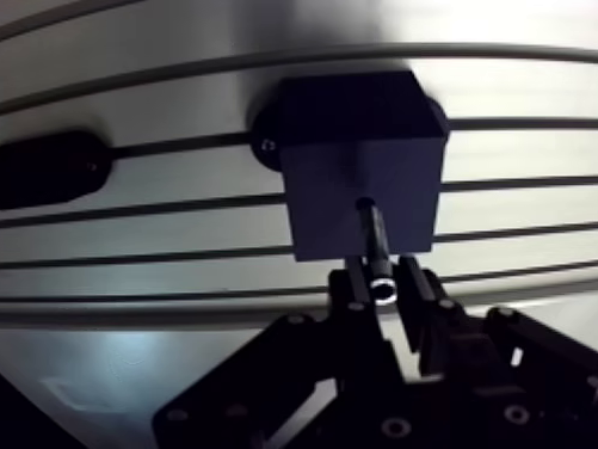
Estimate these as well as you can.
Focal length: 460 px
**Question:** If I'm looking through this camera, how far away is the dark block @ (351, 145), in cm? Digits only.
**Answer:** 19.7

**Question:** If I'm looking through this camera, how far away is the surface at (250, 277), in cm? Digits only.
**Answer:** 36.4

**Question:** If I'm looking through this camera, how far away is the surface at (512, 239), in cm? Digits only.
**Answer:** 33.7

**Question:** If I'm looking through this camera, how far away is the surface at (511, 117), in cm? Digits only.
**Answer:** 26.6

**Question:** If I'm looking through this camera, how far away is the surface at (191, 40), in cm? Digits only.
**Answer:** 23.0

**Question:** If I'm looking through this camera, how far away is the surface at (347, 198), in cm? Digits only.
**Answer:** 21.6

